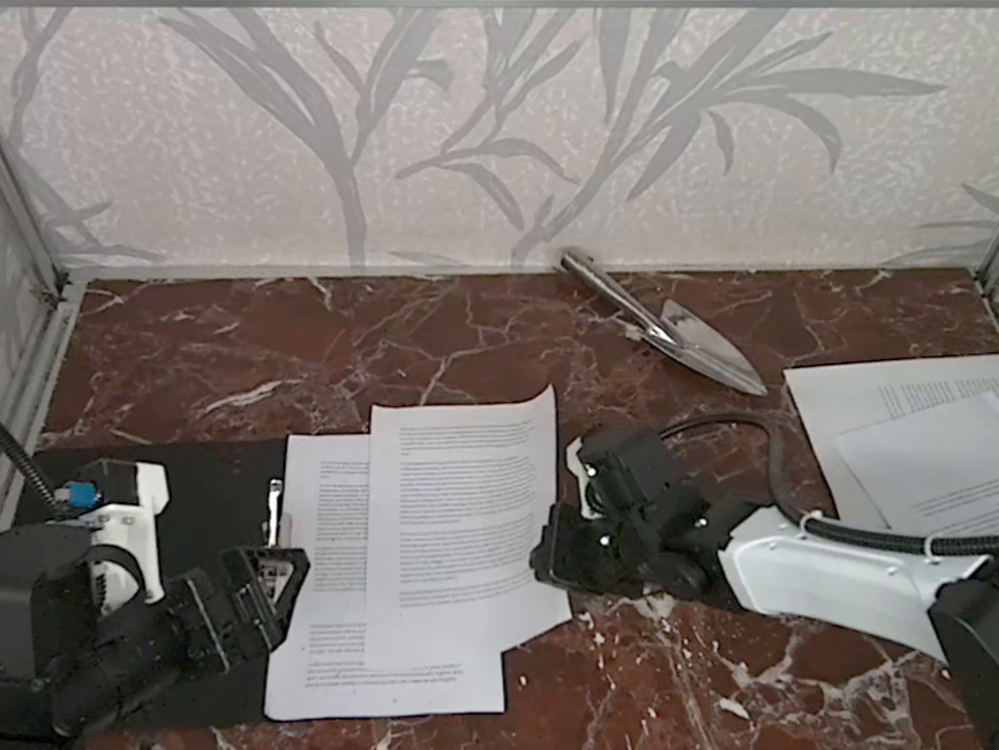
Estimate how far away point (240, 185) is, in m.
1.177
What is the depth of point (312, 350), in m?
1.168
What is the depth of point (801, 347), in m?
1.182
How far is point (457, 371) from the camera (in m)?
1.148
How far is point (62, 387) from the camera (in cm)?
113.4
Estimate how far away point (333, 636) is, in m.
0.934
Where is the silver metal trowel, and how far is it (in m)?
(669, 327), 1.177 m
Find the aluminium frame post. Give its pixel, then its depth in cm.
(23, 219), 117.4 cm
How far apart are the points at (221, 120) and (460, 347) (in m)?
0.370
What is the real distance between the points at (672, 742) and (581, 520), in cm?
22.0
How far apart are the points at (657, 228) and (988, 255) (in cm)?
42.6
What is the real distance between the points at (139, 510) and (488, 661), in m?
0.408
